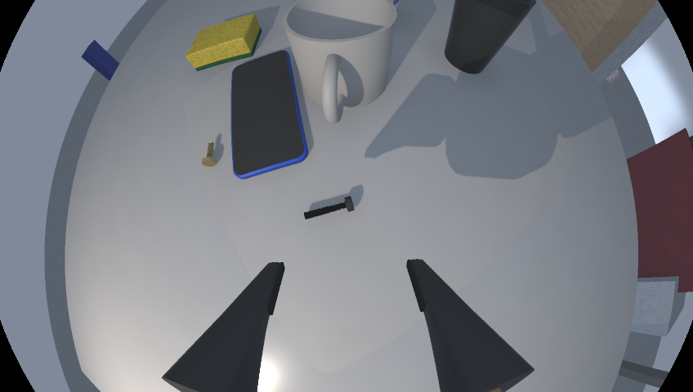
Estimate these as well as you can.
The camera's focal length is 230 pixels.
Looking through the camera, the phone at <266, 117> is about 0.193 m away.
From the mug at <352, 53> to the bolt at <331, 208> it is 0.113 m.
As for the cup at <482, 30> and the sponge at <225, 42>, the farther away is the sponge.
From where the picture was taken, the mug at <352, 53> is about 0.132 m away.
